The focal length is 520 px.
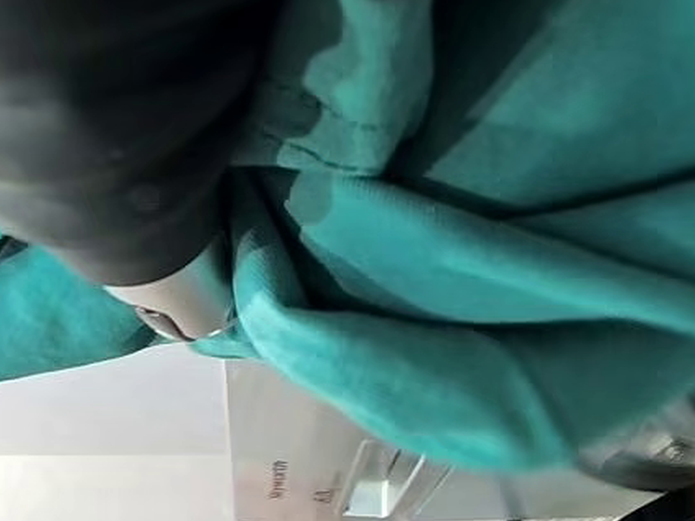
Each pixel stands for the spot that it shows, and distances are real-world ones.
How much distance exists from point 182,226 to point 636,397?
3.20 inches

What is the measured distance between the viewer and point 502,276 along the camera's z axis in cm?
8.3

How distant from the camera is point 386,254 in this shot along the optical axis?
83 mm

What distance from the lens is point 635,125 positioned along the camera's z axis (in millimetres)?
75

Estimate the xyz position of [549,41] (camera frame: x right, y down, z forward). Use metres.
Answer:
(0.026, -0.028, 0.069)

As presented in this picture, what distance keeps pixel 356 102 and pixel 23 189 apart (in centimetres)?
4.9

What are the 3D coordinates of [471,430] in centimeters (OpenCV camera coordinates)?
(2.0, 2.7, 8.3)

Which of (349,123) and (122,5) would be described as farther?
(349,123)

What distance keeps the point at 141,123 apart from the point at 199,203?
0.063 ft

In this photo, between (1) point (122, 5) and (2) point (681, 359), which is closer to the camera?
(1) point (122, 5)

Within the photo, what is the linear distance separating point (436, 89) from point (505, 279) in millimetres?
31

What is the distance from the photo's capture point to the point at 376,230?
0.08 m

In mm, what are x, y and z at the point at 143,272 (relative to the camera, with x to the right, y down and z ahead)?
(-36, 2, 90)

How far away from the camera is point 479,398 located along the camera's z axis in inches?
3.30

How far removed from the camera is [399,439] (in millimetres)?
84

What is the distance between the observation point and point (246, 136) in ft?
0.28

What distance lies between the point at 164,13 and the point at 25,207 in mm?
34

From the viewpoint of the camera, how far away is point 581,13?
6.7 cm

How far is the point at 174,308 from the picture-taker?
97 mm

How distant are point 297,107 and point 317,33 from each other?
12 mm
